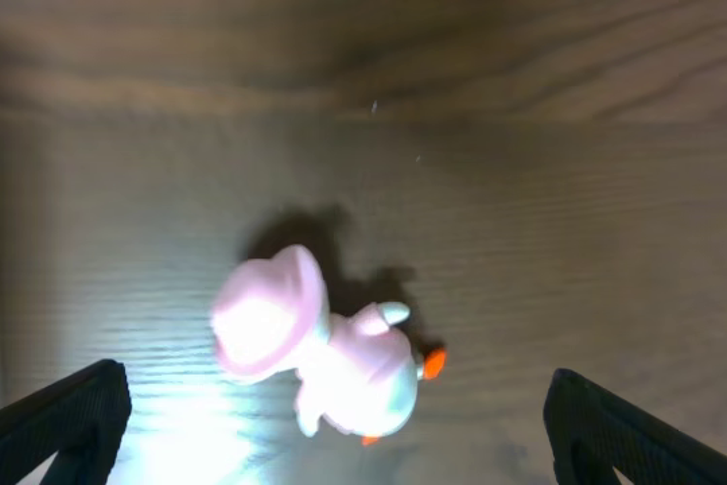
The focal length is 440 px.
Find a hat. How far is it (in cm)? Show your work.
Pixel: (267, 310)
Endpoints: (222, 367), (309, 251)
Size in pixels = √((309 - 222)² + (367 - 251)²) = 145 px
Real size ≈ 6.3 cm
Depth = focal length · real size / size in pixels = 440 · 6.3 / 145 = 19.1 cm
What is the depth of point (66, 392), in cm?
8.0
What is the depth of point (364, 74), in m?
0.223
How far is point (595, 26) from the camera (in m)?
0.227
